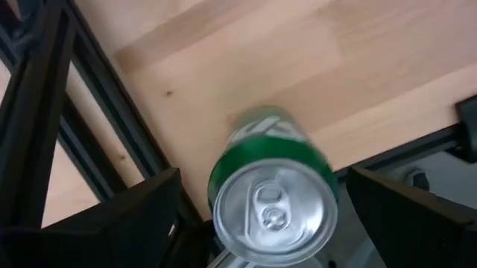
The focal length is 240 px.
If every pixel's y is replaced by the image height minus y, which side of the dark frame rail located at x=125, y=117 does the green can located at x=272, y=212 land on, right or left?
right

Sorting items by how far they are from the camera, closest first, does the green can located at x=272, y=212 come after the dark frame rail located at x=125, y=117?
no

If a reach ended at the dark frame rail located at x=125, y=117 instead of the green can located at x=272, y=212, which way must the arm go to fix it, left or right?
right

